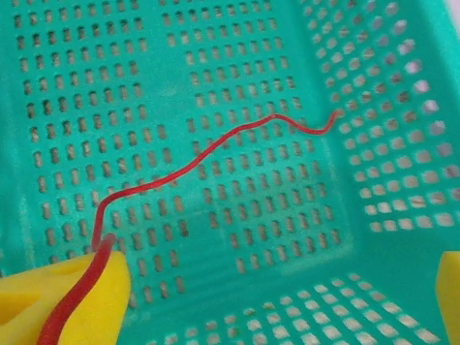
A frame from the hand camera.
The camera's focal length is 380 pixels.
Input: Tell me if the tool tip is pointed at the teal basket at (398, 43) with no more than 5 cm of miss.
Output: No.
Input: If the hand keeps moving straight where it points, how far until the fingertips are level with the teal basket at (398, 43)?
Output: The remaining forward travel before the fingers are even with the teal basket at (398, 43) is 12.3 cm.
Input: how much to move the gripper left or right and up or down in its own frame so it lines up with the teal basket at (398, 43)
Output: The alignment correction needed for the teal basket at (398, 43) in the gripper frame is 5.8 cm right and 2.9 cm up.
